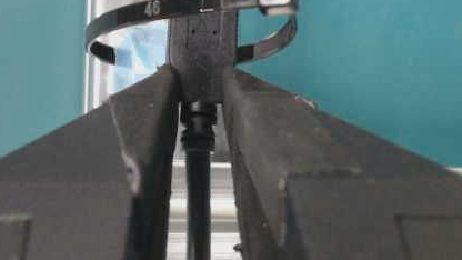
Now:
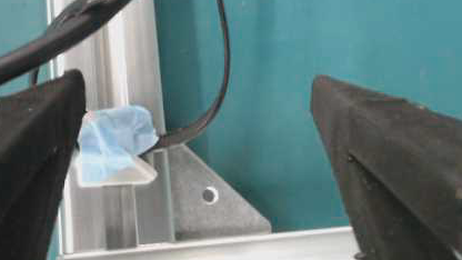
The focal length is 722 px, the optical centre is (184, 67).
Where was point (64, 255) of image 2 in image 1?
hidden
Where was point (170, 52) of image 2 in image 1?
out of view
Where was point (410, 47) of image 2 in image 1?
[447, 5]
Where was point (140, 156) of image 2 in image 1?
hidden
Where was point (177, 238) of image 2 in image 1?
hidden
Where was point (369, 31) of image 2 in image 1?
out of view
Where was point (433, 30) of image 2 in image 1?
out of view
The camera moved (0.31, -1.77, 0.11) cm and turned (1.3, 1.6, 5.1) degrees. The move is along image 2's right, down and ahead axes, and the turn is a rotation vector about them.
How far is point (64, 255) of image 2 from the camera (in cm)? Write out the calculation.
Match in image 1: hidden, so can't triangulate
Depth by eye ≈ 19.1 cm
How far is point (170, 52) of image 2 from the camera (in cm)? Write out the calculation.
Match in image 1: out of view, so can't triangulate
Depth by eye ≈ 24.6 cm
